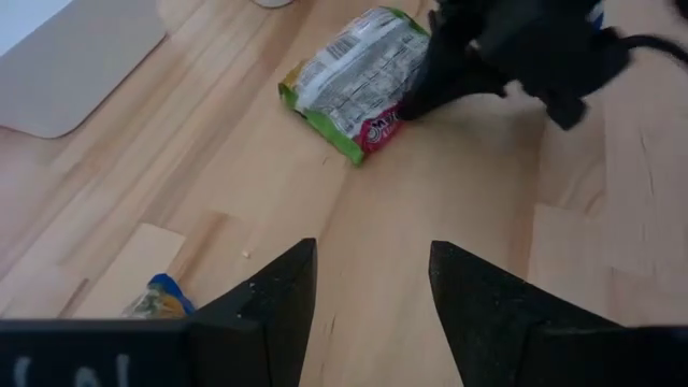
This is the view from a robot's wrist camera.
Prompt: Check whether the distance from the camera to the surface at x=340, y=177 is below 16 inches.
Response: yes

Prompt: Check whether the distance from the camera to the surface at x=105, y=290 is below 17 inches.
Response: yes

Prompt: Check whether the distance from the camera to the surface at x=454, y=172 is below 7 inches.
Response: no

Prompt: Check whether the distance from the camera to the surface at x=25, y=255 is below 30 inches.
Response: yes

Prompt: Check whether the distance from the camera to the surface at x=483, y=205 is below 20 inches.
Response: yes

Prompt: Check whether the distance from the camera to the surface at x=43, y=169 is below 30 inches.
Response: yes

